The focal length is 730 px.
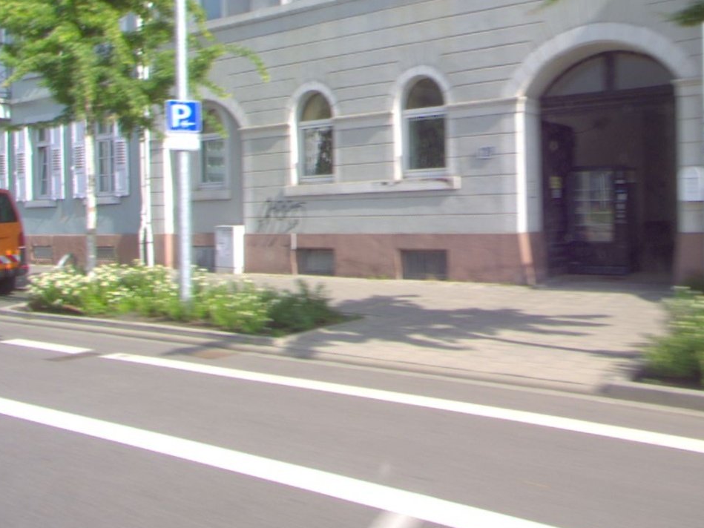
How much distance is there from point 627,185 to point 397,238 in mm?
4202

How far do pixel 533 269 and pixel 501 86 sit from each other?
2.95 m

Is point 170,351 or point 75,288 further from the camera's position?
point 75,288

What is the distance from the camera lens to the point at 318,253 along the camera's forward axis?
14977 millimetres

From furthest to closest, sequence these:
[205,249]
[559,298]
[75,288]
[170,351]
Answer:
1. [205,249]
2. [75,288]
3. [559,298]
4. [170,351]

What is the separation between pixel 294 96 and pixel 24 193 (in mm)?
10306

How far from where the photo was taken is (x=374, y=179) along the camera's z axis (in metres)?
13.5

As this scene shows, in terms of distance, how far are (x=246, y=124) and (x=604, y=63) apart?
7792 millimetres

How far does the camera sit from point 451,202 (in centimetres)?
1244

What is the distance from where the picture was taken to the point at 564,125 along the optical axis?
1306 cm

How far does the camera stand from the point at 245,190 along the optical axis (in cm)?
1592

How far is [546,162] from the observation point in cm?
1219

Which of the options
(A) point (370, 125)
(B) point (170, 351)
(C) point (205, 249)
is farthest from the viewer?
(C) point (205, 249)

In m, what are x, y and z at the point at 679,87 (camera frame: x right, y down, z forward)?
(4.64, -2.41, 9.62)

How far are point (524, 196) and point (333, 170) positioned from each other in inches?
249

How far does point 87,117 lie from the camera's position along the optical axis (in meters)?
12.4

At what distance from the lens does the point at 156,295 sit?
11912 millimetres

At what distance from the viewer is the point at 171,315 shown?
34.2 feet

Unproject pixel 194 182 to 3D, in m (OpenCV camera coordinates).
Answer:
(-3.43, -1.80, 17.30)

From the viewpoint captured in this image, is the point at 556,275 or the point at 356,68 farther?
the point at 356,68

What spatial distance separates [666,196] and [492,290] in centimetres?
871

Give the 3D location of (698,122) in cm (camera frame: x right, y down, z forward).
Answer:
(486, -190, 951)
